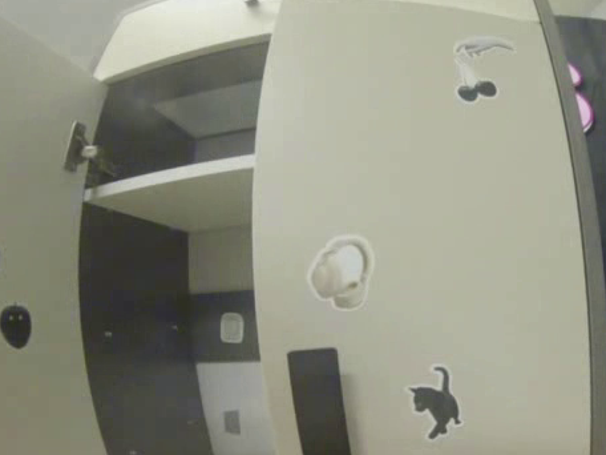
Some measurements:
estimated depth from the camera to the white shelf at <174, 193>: 47.1 centimetres
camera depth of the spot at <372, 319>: 29.2 centimetres
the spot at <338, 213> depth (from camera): 31.0 centimetres
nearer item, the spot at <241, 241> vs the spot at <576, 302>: the spot at <576, 302>
